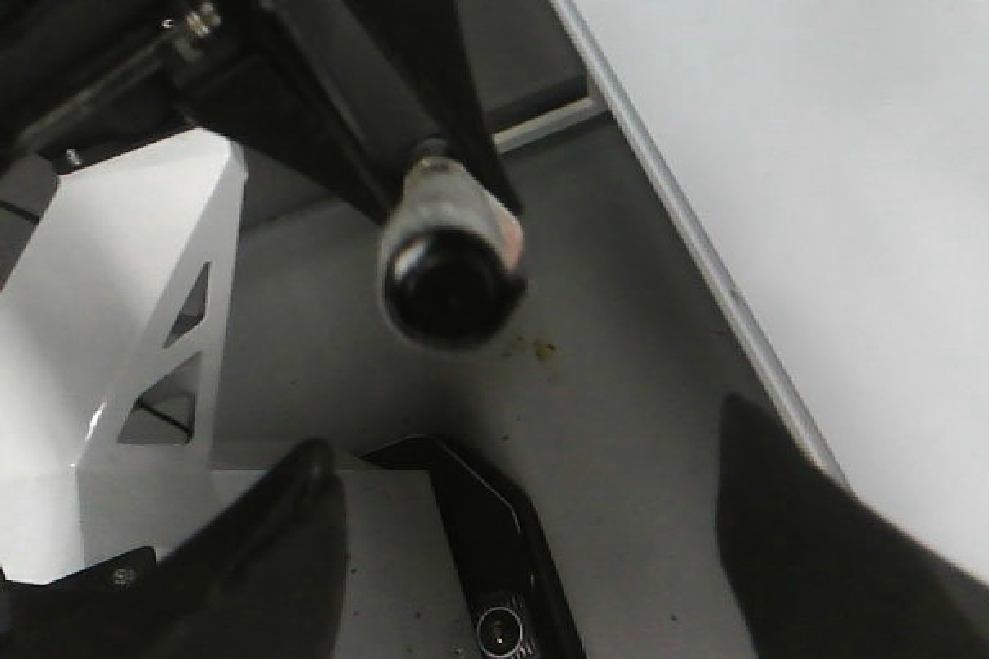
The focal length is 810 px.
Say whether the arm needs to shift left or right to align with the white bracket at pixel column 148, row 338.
Left.
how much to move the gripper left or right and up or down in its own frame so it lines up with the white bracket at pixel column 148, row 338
222mm to the left and 132mm down.
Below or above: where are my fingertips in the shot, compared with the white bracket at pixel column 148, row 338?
Below.
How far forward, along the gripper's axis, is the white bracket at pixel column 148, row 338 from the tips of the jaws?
Approx. 330mm.
